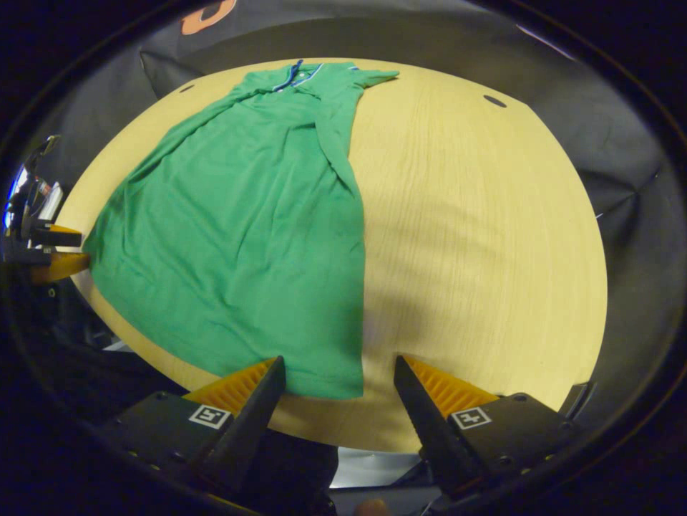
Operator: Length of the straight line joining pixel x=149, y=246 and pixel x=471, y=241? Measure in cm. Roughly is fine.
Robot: ~28 cm
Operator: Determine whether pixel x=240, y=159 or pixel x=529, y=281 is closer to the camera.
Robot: Pixel x=529, y=281 is closest.
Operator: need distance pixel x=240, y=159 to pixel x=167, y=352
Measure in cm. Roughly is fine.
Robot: Approximately 21 cm.
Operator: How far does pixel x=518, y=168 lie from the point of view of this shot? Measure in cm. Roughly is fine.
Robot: Around 20 cm.
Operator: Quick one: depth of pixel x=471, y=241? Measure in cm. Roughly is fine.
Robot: That's 16 cm.
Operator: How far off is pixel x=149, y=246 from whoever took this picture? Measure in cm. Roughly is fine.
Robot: About 15 cm from the camera.
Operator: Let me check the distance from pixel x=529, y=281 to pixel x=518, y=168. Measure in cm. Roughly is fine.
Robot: They're about 17 cm apart.
